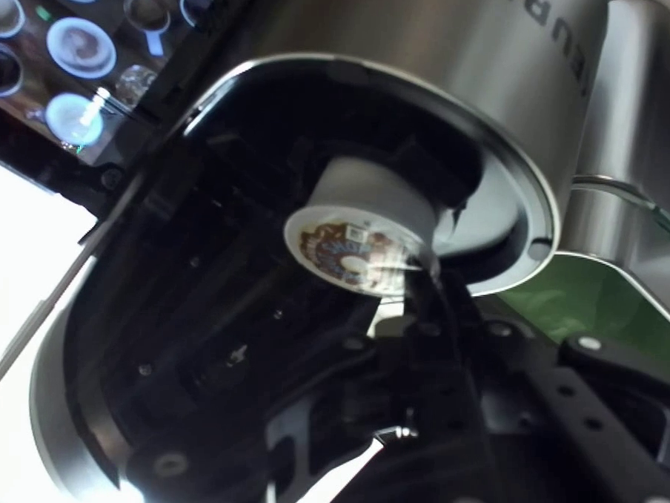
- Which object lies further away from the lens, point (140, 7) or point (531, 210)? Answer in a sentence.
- Of point (140, 7) and point (531, 210), the camera is farther from point (140, 7).
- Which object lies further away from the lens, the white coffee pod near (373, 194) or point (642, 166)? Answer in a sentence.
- Of the white coffee pod near (373, 194) and point (642, 166), the camera is farther from point (642, 166).
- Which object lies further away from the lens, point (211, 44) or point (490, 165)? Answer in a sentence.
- Of point (211, 44) and point (490, 165), the camera is farther from point (211, 44).
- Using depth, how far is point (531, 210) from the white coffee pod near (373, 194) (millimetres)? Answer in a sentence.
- The distance of point (531, 210) from the white coffee pod near (373, 194) is about 44 mm.
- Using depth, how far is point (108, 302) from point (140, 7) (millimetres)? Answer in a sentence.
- Point (108, 302) and point (140, 7) are 115 mm apart.
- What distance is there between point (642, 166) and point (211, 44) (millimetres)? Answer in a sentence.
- Point (642, 166) and point (211, 44) are 249 mm apart.
